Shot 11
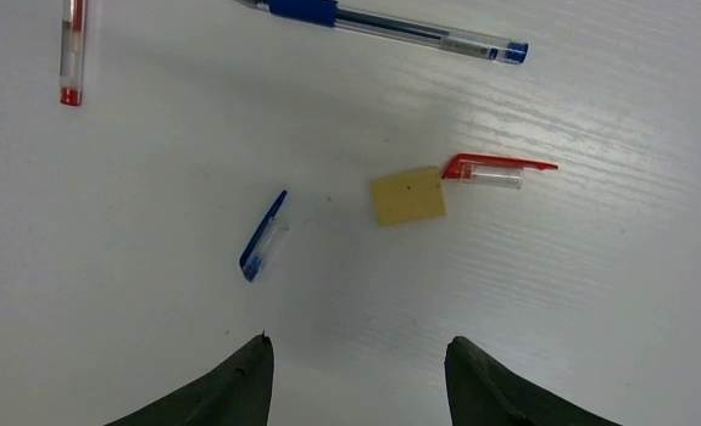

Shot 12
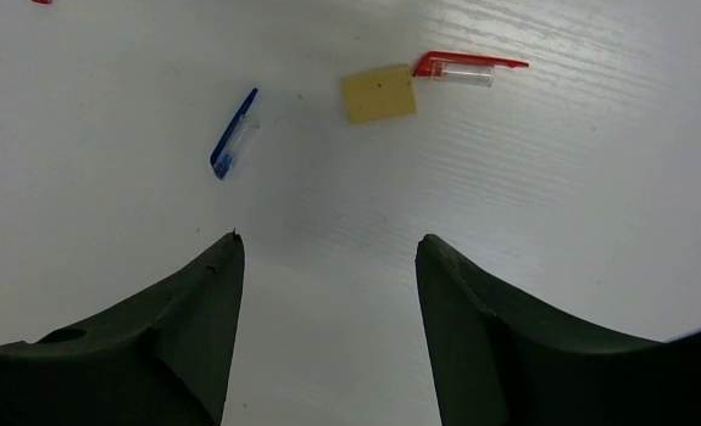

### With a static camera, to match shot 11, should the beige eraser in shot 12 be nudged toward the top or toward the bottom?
toward the bottom

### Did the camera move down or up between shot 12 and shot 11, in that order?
up

